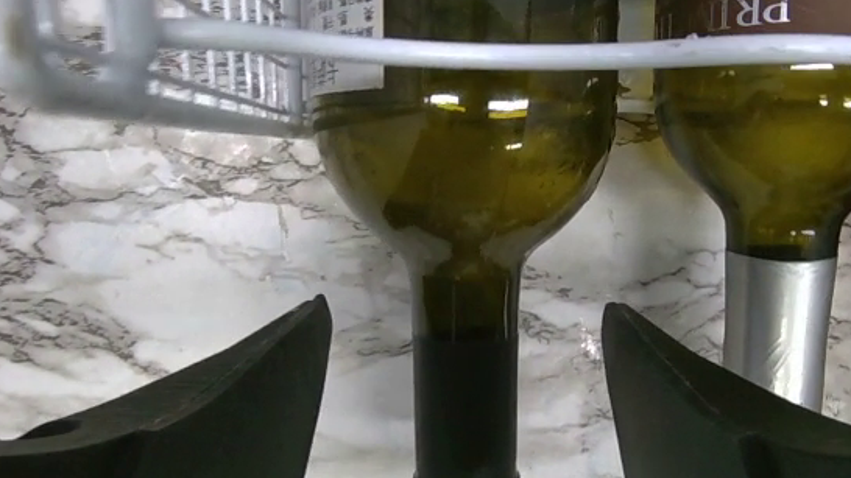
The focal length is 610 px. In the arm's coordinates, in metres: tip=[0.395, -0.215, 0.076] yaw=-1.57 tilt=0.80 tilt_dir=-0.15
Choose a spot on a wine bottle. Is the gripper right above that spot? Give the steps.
Wine bottle: pixel (465, 165)
Spot straight below the gripper: (465, 316)
Error right in the image ≈ -0.002 m
Error up in the image ≈ 0.036 m
Image right, in the arm's axes = (cos(yaw), sin(yaw)) = (cos(-1.57), sin(-1.57)) = (0.001, -1.000)
Image up, in the arm's axes = (-sin(yaw), cos(yaw)) = (1.000, 0.001)
Move = error right × image right + error up × image up = -0.002 × (0.001, -1.000) + 0.036 × (1.000, 0.001) = (0.036, 0.002) m
Target = tip + move = (0.395, -0.215) + (0.036, 0.002) = (0.431, -0.213) m
Distance to move = √(0.036² + 0.002²) = 0.036 m
Lined up (within 0.02 m)? 0.036 ≥ 0.02, so no
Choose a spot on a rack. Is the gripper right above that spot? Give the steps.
Rack: pixel (195, 41)
Spot straight below the gripper: (465, 316)
Error right in the image ≈ -0.040 m
Error up in the image ≈ 0.049 m
Image right, in the arm's axes = (cos(yaw), sin(yaw)) = (cos(-1.57), sin(-1.57)) = (0.001, -1.000)
Image up, in the arm's axes = (-sin(yaw), cos(yaw)) = (1.000, 0.001)
Move = error right × image right + error up × image up = -0.040 × (0.001, -1.000) + 0.049 × (1.000, 0.001) = (0.049, 0.040) m
Target = tip + move = (0.395, -0.215) + (0.049, 0.040) = (0.444, -0.175) m
Distance to move = √(0.049² + 0.040²) = 0.063 m
Lined up (within 0.02 m)? 0.063 ≥ 0.02, so no
